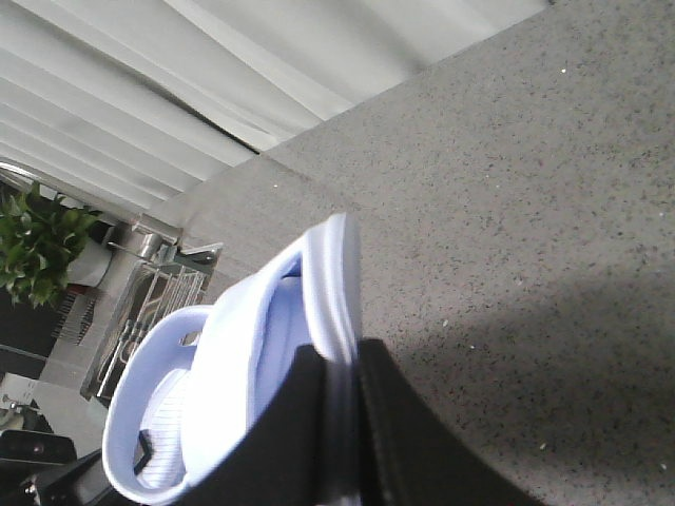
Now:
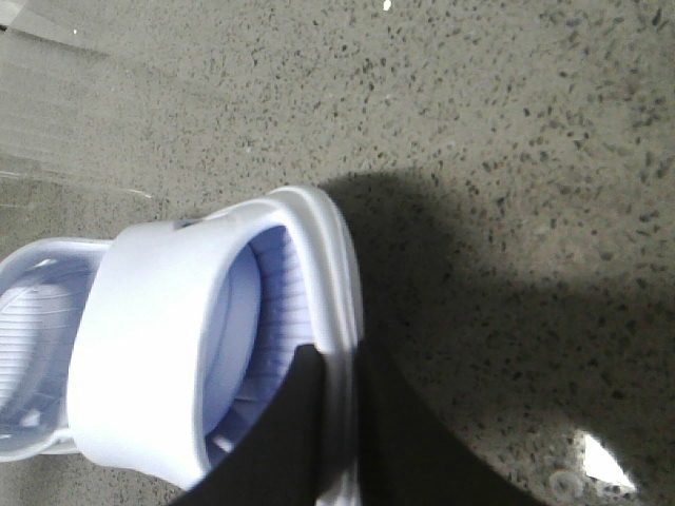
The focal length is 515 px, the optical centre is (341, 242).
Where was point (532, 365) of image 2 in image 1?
out of view
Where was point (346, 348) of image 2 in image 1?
moved
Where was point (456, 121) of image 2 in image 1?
out of view
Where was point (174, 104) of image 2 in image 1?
[445, 240]
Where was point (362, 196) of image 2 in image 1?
[631, 332]
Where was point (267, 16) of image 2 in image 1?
[548, 200]
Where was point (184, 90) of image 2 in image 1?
[457, 232]
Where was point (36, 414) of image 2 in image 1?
hidden
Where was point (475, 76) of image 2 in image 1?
out of view
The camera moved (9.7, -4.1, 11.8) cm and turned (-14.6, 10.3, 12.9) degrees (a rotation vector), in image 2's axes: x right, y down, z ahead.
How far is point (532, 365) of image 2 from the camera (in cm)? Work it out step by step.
Same point in image 1: out of view, so can't triangulate
Depth by eye: about 14.1 cm
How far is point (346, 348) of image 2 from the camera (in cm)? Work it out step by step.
Same point in image 1: it moved, so can't triangulate
Depth by eye: about 11.0 cm
